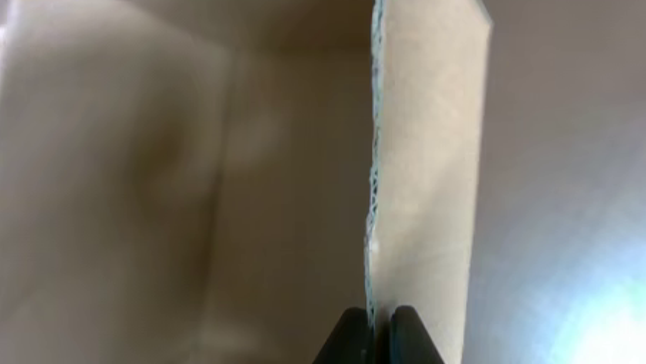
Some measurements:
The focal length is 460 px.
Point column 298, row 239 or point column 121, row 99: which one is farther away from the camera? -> point column 298, row 239
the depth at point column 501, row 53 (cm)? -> 21.4
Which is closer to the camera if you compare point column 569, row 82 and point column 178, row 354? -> point column 569, row 82
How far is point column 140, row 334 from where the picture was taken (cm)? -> 21.7
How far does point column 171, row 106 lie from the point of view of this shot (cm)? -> 21.8
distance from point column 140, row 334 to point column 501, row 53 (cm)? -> 21.1
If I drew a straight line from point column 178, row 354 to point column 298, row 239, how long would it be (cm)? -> 8.0
